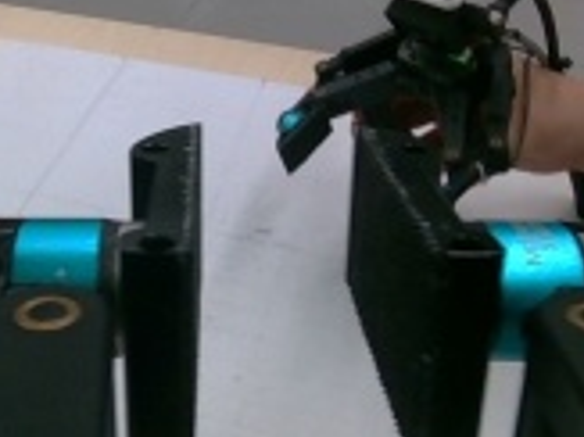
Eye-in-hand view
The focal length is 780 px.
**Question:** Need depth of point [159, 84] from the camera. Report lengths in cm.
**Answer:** around 65.6 cm

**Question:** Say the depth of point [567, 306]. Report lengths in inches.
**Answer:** around 3.0 in

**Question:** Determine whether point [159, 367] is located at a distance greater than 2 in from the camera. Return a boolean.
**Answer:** true

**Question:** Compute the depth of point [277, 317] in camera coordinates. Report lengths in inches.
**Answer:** around 18.7 in

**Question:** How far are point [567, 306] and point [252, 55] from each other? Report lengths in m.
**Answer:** around 0.665 m

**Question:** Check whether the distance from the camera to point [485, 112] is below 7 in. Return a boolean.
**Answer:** false

